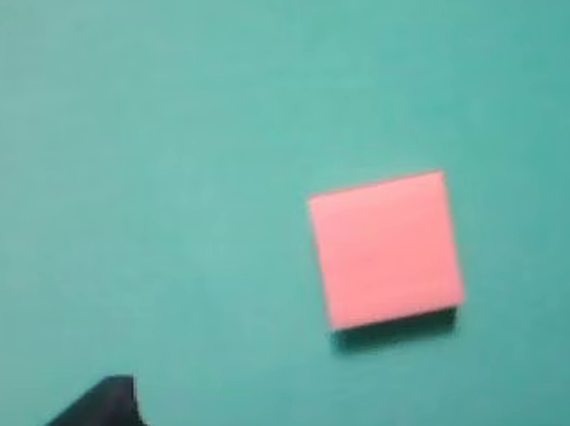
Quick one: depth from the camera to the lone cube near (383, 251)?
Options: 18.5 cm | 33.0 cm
18.5 cm
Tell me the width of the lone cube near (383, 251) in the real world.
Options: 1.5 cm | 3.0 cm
3.0 cm
